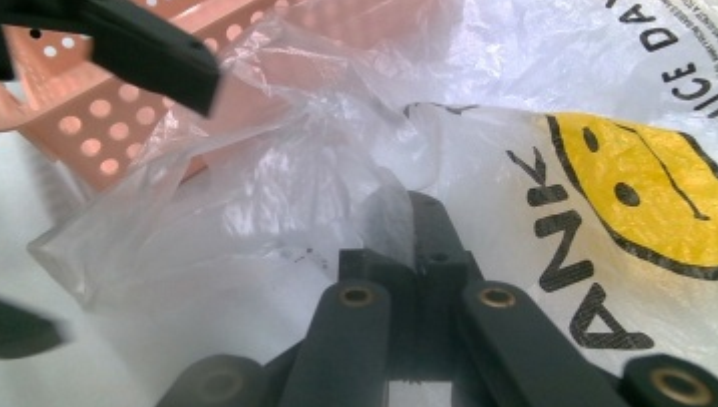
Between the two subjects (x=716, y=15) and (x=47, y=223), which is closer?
(x=716, y=15)

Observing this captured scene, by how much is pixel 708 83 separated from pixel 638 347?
13.9 centimetres

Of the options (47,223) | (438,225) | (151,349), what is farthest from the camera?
(47,223)

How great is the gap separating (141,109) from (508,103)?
18.6cm

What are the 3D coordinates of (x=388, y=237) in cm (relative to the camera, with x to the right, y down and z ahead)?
(0.6, 0.7, 9.2)

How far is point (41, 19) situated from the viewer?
0.394 ft

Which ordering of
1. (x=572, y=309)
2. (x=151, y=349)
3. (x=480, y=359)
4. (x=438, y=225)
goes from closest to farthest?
(x=480, y=359) < (x=438, y=225) < (x=572, y=309) < (x=151, y=349)

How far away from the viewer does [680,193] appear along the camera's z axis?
0.616 ft

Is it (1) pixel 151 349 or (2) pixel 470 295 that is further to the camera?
(1) pixel 151 349

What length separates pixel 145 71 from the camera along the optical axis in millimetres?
133

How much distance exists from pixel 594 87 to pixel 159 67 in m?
0.201

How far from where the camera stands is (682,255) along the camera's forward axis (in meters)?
0.172

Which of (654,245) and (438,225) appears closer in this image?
(438,225)

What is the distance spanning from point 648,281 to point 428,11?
178 millimetres

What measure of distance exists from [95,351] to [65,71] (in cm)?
24.1

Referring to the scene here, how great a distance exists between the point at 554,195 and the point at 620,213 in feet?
0.091

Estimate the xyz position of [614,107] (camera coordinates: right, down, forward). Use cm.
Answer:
(12.9, -4.9, 21.8)

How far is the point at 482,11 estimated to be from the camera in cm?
23.9

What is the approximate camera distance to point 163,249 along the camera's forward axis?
0.729 ft

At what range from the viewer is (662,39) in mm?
208

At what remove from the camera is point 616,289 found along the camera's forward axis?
0.171m

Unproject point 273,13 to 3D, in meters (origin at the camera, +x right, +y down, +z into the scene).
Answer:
(-0.043, -0.097, 0.221)

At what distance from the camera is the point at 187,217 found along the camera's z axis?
223 mm
